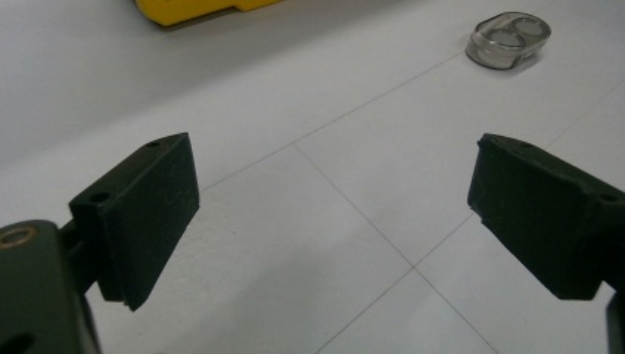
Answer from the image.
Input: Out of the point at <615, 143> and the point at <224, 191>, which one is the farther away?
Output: The point at <615, 143>
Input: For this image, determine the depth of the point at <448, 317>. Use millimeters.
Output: 133 mm
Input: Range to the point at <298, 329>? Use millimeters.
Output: 128 mm
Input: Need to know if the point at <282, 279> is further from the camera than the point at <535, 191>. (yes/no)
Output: Yes
